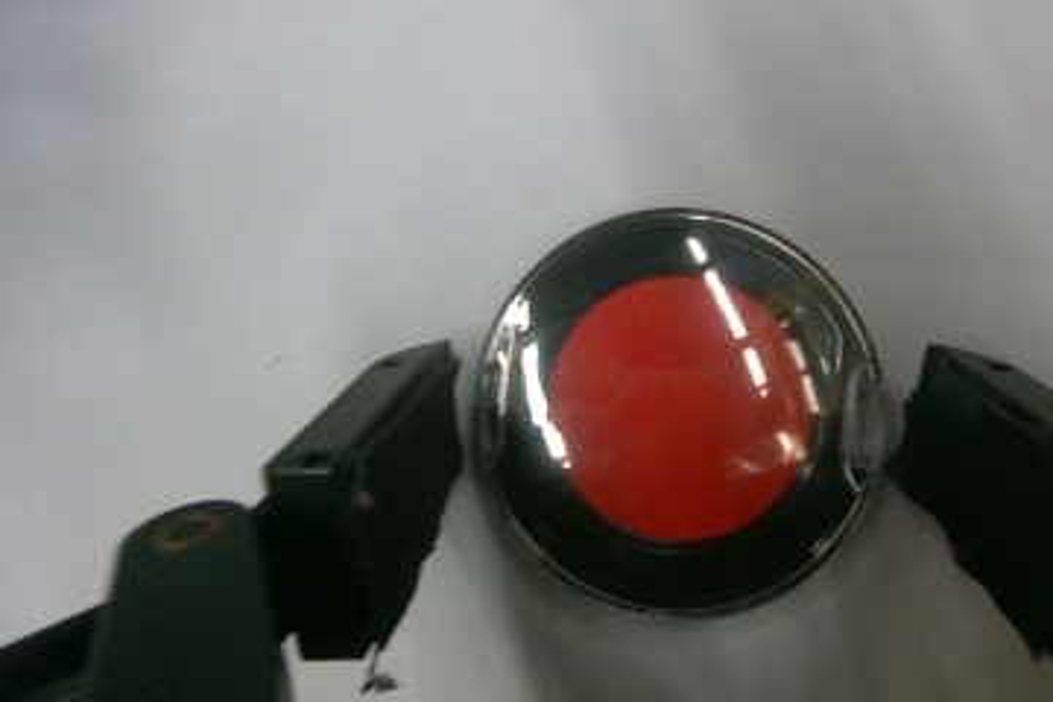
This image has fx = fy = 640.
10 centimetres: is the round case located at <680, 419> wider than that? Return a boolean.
false

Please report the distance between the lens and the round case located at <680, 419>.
about 9.6 centimetres

